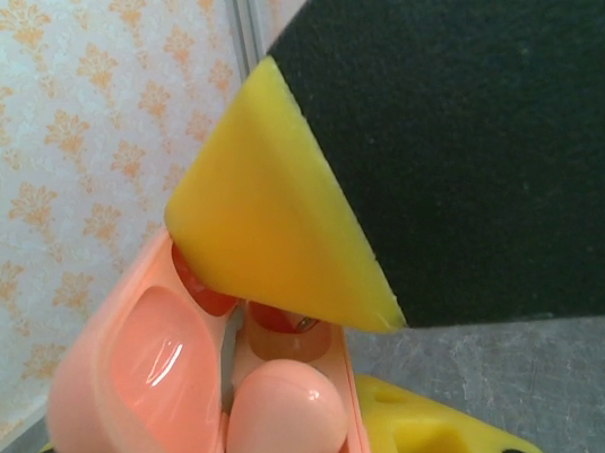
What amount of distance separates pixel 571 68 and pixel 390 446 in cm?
5.0

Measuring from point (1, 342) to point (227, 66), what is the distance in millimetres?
523

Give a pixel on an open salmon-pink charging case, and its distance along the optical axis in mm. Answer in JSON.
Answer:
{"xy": [143, 408], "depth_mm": 53}

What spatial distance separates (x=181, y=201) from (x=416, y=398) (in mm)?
50

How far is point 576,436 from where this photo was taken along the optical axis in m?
0.411

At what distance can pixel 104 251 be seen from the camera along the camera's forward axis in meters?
0.593

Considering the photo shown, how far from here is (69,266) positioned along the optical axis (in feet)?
1.813

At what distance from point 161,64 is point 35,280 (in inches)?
13.31

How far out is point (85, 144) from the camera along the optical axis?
550 mm

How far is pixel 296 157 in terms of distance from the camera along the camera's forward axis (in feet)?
0.160

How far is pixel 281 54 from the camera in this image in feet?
0.149

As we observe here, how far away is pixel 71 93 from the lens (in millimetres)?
525

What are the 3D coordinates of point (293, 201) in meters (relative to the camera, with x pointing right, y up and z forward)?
(-0.001, 0.003, 0.052)

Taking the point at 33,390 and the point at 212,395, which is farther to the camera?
the point at 33,390

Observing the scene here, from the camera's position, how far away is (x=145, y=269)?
0.206ft

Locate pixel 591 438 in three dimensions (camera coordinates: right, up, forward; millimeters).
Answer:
(262, -193, 408)

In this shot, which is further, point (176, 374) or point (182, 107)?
point (182, 107)

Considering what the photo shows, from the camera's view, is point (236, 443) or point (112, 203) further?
point (112, 203)
